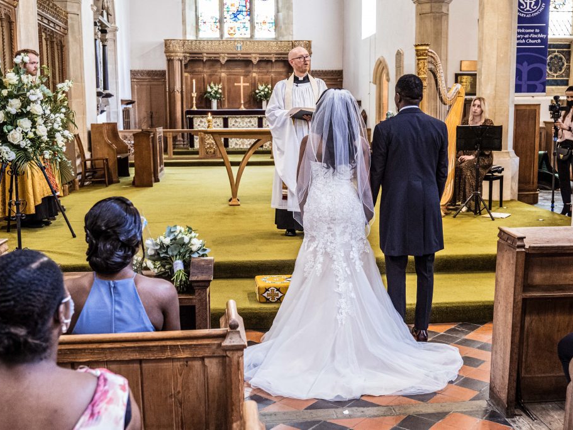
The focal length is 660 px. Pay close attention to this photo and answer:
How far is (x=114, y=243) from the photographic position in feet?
6.65

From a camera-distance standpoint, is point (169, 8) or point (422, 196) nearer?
point (422, 196)

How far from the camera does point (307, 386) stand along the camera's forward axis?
356cm

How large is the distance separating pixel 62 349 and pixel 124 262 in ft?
1.03

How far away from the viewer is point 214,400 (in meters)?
2.02

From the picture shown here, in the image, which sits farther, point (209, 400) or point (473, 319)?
point (473, 319)

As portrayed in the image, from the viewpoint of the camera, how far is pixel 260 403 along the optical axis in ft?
11.4

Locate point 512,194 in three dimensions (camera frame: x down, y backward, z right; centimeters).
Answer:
(-29, -898, 310)

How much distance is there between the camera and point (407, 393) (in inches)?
140

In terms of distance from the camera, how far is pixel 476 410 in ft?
11.1

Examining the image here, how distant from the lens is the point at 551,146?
39.9 ft

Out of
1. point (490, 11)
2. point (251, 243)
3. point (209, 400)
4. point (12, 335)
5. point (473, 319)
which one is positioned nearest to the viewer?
point (12, 335)

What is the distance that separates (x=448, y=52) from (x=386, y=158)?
9451mm

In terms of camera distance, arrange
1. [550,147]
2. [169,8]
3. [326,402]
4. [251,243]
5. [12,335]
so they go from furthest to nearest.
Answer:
[169,8]
[550,147]
[251,243]
[326,402]
[12,335]

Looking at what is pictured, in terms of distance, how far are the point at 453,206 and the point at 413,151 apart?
14.1 ft

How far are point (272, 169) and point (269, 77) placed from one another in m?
5.30

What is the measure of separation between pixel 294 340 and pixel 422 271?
3.10ft

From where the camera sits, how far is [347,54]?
17736mm

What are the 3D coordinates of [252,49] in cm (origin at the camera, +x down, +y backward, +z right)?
(-449, -1779, -92)

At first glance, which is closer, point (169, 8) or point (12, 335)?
point (12, 335)

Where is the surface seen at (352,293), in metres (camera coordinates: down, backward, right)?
(0.46, -3.84, 0.39)

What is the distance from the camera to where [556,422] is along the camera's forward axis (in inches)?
127

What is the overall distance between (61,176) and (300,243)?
3146mm
